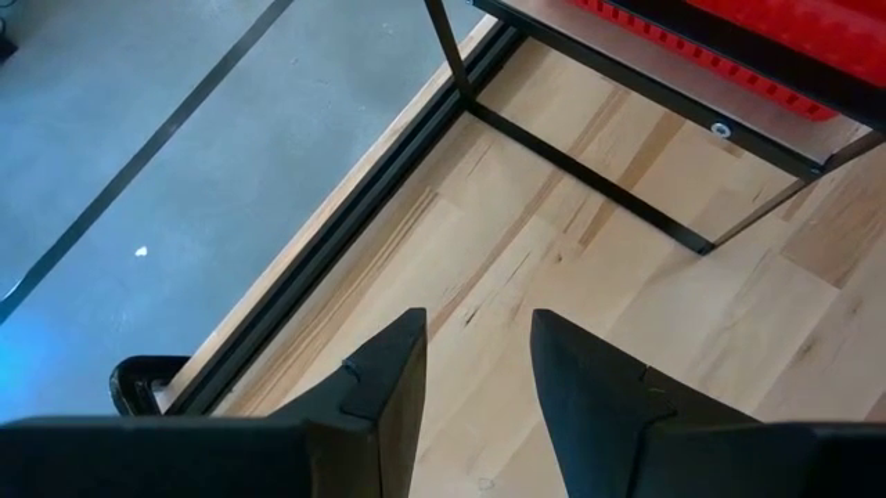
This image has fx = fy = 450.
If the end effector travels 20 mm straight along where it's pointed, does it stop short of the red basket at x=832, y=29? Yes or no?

yes

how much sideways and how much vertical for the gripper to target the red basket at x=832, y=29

right by 98 mm, up by 72 mm

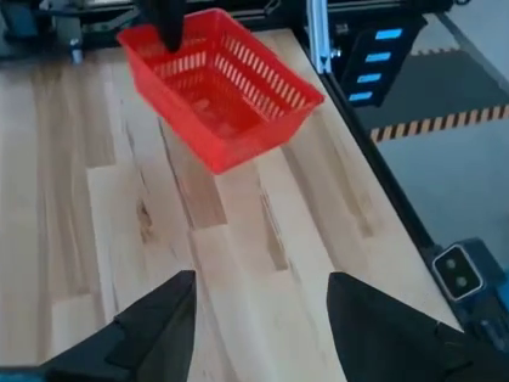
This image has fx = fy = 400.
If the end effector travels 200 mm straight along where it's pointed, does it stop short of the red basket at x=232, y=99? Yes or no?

yes

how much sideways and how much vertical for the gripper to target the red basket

left by 13 mm, up by 33 mm

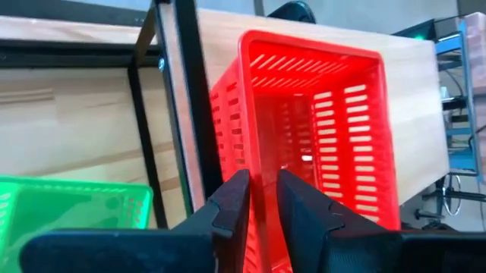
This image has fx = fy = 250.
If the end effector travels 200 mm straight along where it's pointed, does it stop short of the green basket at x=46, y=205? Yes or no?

no

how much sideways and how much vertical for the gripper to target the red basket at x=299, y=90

right by 32 mm, up by 25 mm

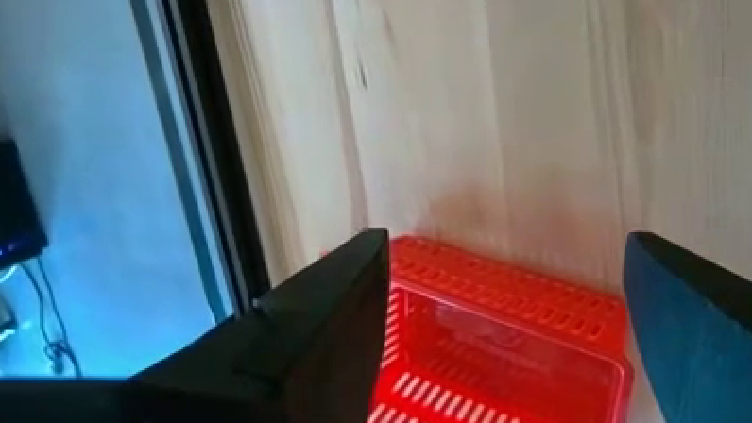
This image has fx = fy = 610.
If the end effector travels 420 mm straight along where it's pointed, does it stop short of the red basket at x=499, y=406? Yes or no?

no

